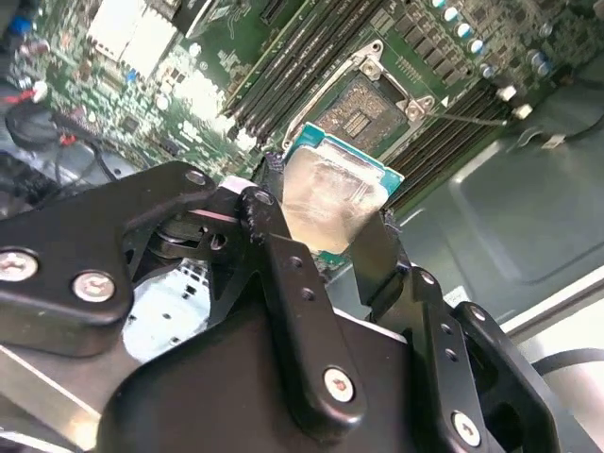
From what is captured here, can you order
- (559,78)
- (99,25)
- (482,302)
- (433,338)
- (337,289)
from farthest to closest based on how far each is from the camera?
(337,289) → (559,78) → (99,25) → (482,302) → (433,338)

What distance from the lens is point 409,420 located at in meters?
0.071

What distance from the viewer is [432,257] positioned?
10.89 inches

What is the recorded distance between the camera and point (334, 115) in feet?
0.910

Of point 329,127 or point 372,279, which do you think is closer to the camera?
point 372,279

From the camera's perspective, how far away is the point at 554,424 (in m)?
0.081

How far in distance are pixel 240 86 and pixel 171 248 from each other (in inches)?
7.90

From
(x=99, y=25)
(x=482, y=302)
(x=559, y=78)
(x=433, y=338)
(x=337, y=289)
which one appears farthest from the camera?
(x=337, y=289)

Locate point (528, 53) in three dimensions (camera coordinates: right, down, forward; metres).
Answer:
(0.157, -0.118, 0.255)

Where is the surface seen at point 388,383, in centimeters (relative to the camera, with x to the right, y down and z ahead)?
(1.8, 3.2, 7.6)

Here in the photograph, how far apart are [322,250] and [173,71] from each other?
0.185 m

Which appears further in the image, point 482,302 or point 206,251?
point 482,302

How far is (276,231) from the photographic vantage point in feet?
0.330

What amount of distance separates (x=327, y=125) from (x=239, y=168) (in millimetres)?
80

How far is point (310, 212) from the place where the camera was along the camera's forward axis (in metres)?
0.150

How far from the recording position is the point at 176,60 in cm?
26.0

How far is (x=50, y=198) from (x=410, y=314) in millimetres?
257

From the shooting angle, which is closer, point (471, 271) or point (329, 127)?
point (471, 271)

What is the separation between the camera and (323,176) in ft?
0.462

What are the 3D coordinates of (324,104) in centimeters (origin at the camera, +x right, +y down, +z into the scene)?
(1.8, -8.8, 27.4)

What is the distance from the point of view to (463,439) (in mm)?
64

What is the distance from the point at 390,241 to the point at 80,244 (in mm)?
100
